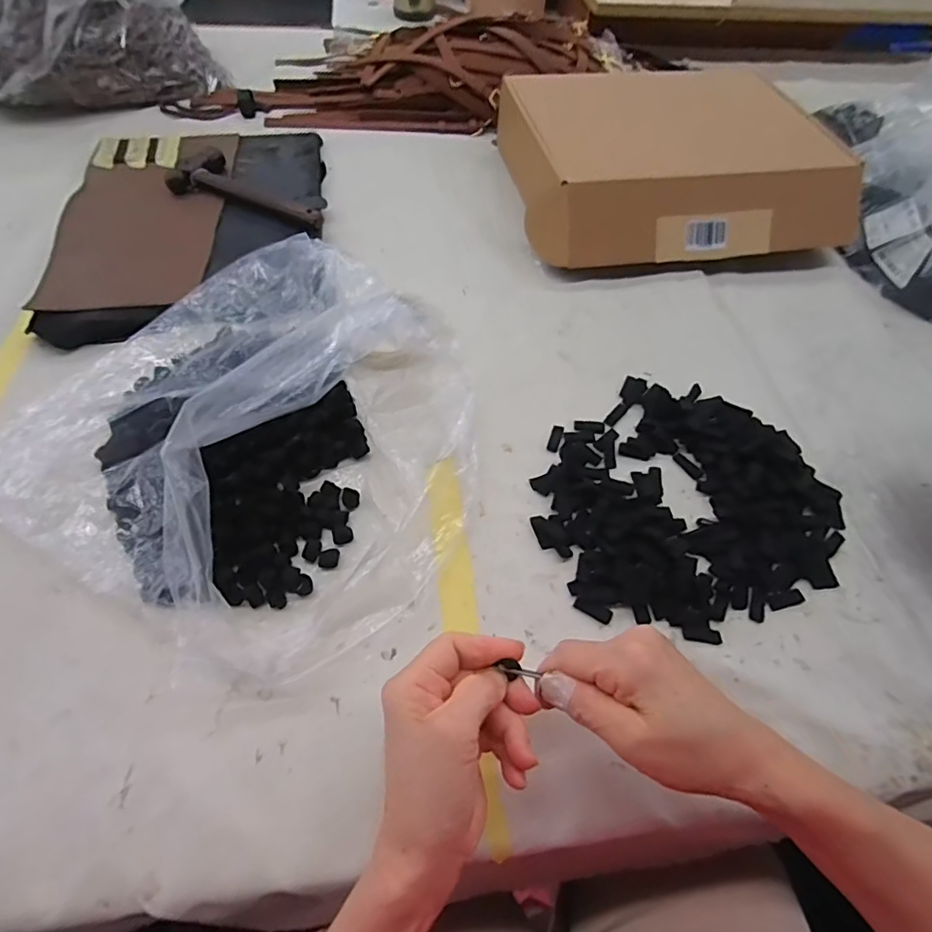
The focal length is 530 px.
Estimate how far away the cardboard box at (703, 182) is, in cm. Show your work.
Edge pixels: (510, 175), (857, 159)
Physical span ~ 42.8 cm
Apparent span = sqrt((857 - 510)**2 + (175 - 159)**2) = 347 px
Distance from the camera = focal length * physical span / apparent span = 530 * 42.8 / 347 = 65.4 cm
